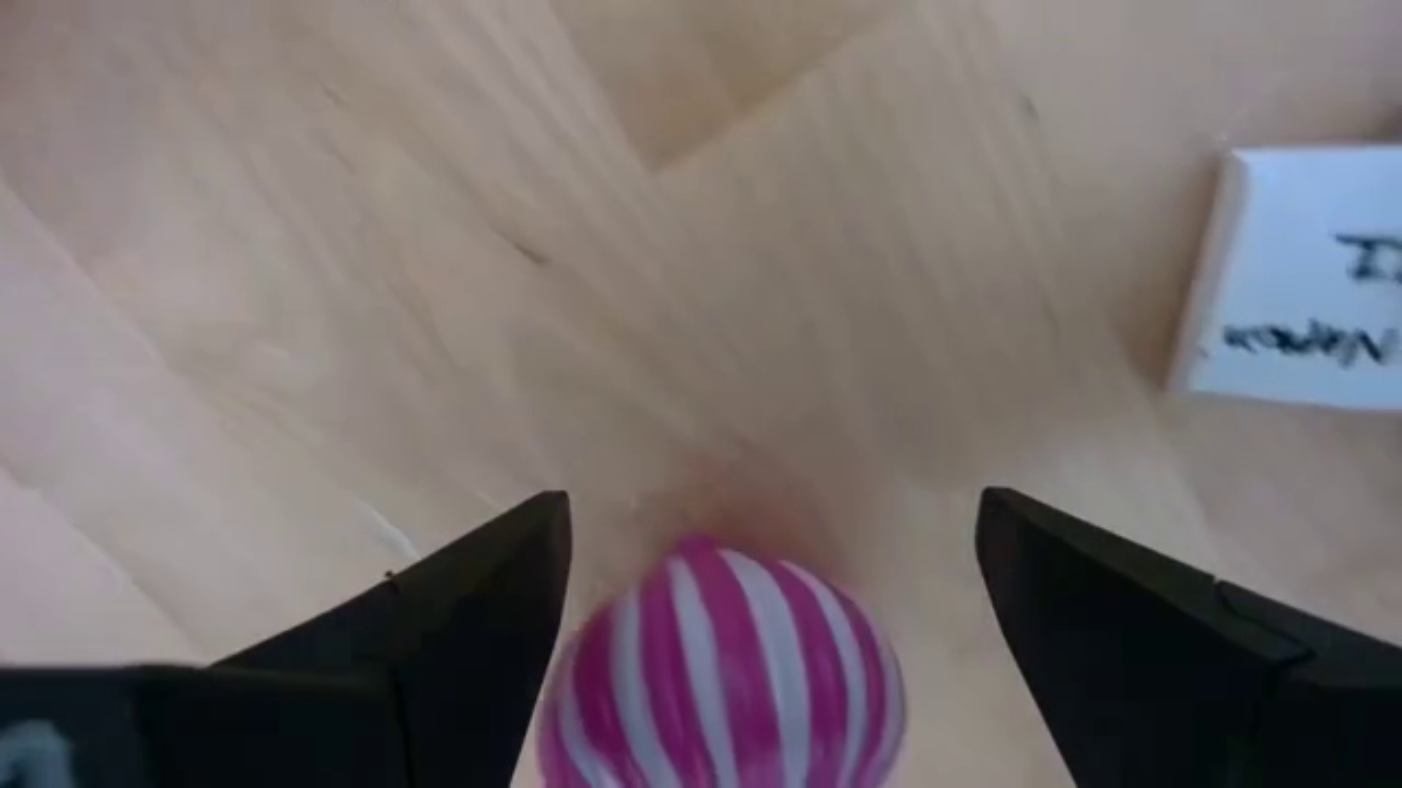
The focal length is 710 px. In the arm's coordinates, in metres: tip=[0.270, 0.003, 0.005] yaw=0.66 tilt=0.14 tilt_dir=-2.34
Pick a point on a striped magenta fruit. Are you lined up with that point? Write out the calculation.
Striped magenta fruit: pixel (728, 688)
Spot straight below the gripper: (778, 466)
Gap right in the picture ~ -0.005 m
Gap up in the picture ~ -0.015 m
Picture right, in the arm's axes = (cos(yaw), sin(yaw)) = (cos(0.66), sin(0.66)) = (0.790, 0.613)
Picture up, in the arm's axes = (-sin(yaw), cos(yaw)) = (-0.613, 0.790)
Move = gap right * picture right + gap up * picture up = -0.005 * (0.790, 0.613) + (-0.015) * (-0.613, 0.790) = (0.005, -0.015) m
Goal = tip + move = (0.270, 0.003) + (0.005, -0.015) = (0.275, -0.012) m
Distance to move = sqrt(0.005**2 + (-0.015)**2) = 0.016 m
Lined up (within 0.02 m)? 0.016 < 0.02, so yes
